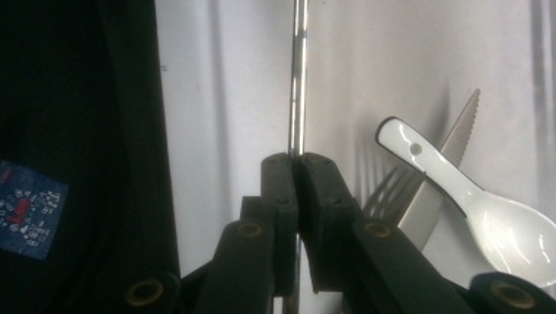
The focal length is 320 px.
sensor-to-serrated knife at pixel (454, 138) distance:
0.173 m.
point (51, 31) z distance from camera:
0.177 m.
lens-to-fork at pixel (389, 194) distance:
0.180 m.
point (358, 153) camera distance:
0.181 m.
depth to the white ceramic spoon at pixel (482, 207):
0.178 m.
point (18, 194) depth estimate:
0.182 m.
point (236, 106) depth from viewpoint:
0.170 m.
